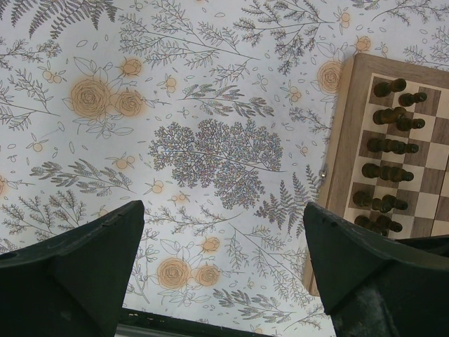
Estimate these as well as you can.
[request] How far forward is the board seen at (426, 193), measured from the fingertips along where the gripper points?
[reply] 114 mm
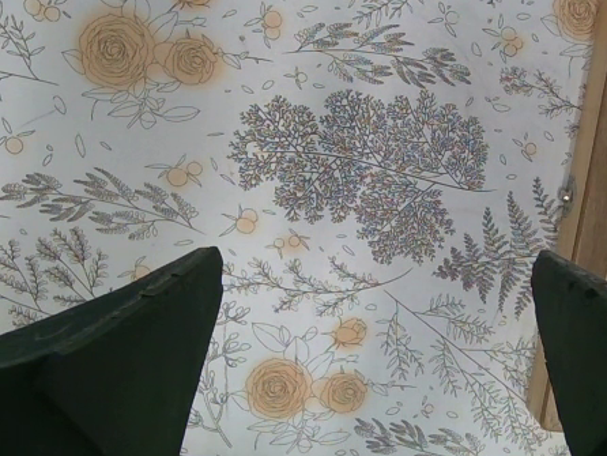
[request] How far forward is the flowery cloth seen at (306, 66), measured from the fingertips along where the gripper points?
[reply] 175 mm
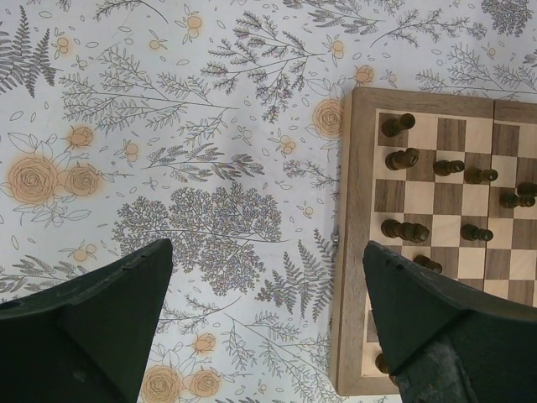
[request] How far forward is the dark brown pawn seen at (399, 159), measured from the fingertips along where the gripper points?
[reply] 129 mm
